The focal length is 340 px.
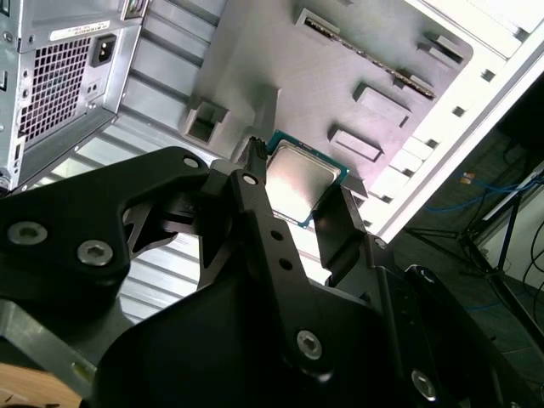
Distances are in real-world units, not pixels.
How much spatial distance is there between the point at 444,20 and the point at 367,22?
67mm

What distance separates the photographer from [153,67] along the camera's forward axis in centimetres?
32.6

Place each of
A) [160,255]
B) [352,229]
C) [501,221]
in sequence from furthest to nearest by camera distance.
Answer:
1. [501,221]
2. [160,255]
3. [352,229]

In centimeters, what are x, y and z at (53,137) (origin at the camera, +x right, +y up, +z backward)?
(-17.1, 5.0, -26.2)

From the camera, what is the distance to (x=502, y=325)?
1771mm

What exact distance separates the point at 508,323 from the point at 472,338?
84.17 inches

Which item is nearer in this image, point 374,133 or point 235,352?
point 235,352

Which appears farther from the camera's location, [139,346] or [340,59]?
[340,59]

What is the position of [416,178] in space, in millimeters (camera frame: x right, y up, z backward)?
(166, 26, -383)

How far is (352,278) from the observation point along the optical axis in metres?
0.118

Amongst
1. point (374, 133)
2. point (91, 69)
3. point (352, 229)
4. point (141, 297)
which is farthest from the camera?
point (141, 297)

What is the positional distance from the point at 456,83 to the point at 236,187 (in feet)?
1.012

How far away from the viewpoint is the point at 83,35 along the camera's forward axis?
20.9 cm

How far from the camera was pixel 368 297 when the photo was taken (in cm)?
10.2

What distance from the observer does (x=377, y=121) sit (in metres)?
0.340

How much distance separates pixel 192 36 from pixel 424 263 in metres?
1.502

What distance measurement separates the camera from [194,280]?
477 millimetres

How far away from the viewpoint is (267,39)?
305 millimetres

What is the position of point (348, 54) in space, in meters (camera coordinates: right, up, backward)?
(0.072, 0.135, -0.309)

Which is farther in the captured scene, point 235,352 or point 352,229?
point 352,229

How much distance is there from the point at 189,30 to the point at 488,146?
1292 mm

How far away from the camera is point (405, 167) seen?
1.241ft

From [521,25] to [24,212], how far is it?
0.392 m
